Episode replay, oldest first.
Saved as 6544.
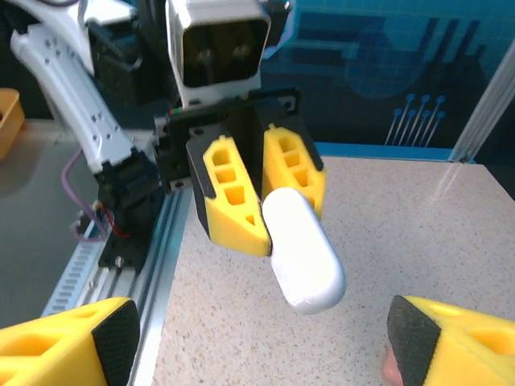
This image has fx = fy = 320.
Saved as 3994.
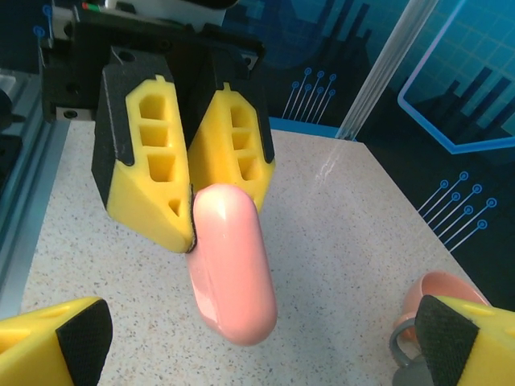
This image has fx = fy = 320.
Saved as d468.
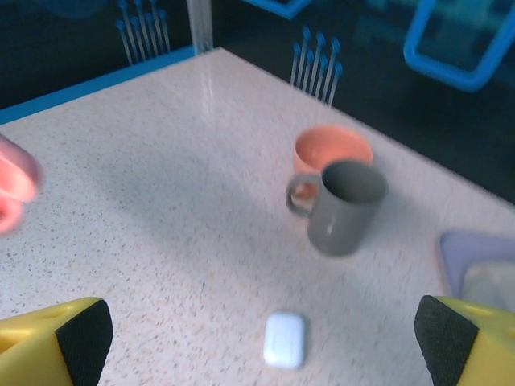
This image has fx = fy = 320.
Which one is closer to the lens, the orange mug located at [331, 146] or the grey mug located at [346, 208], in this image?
the grey mug
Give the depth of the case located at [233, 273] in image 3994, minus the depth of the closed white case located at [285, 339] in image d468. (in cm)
-23.1 cm
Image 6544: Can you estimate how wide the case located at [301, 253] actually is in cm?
~3.0 cm
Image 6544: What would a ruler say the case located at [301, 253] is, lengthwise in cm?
~5.8 cm
